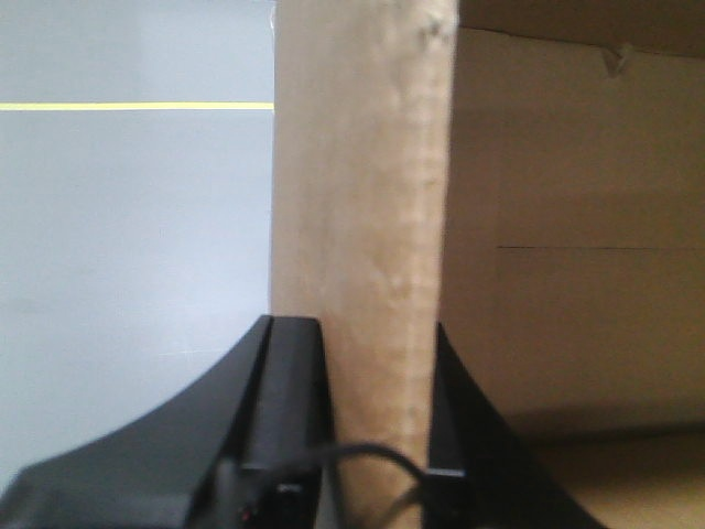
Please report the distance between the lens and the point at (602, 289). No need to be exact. Close to 14 inches.
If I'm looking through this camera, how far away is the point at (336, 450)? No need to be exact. Approximately 3 inches.
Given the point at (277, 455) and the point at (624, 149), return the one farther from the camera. The point at (624, 149) is more distant.
